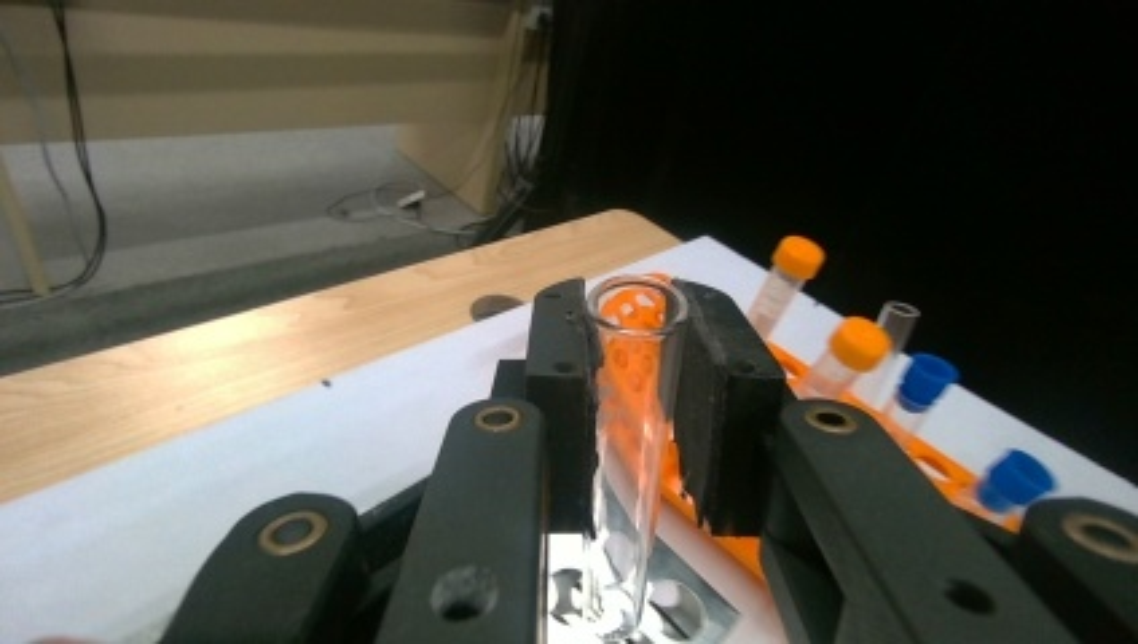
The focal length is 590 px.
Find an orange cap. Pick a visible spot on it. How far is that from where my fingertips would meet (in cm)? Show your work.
Where the fingertips would meet: at (620, 332), depth ≈ 11.2 cm
Orange cap: at (860, 342), depth ≈ 22.7 cm
Ahead = object depth − fingertip depth = 22.7 − 11.2 = 11.5 cm
Right of the fingertips ≈ 10.4 cm
Down from the fingertips ≈ 0.6 cm
Straight-line distance = √(ahead² + right² + down²) = √(11.5² + 10.4² + 0.6²) = 15.5 cm
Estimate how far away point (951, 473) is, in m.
0.302
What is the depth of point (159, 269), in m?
1.397
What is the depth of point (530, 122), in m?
1.785
